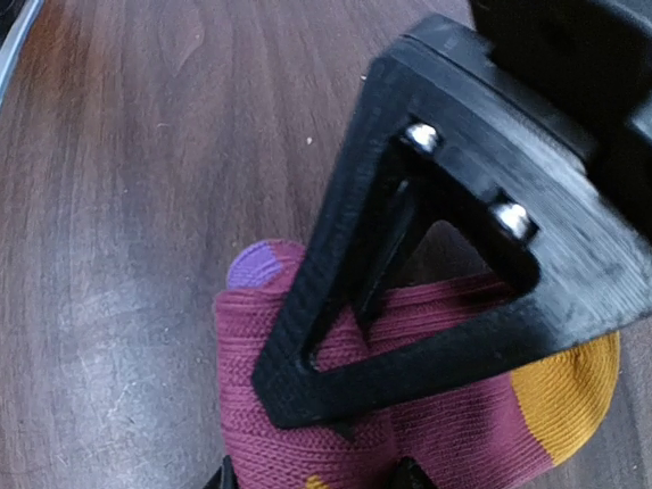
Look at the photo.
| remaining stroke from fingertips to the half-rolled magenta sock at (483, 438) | 0.012 m. |
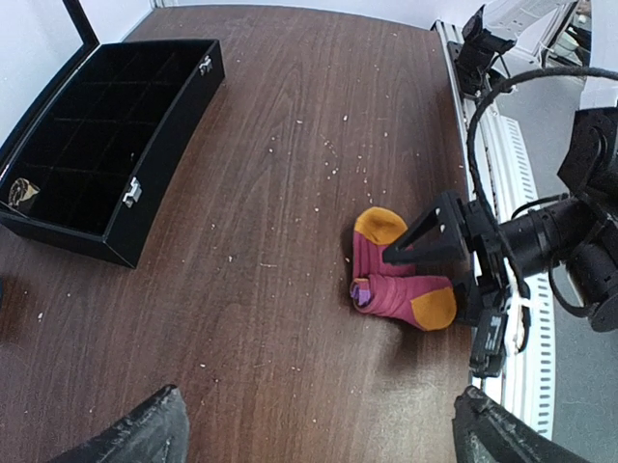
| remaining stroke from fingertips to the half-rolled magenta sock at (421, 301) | 0.204 m. |
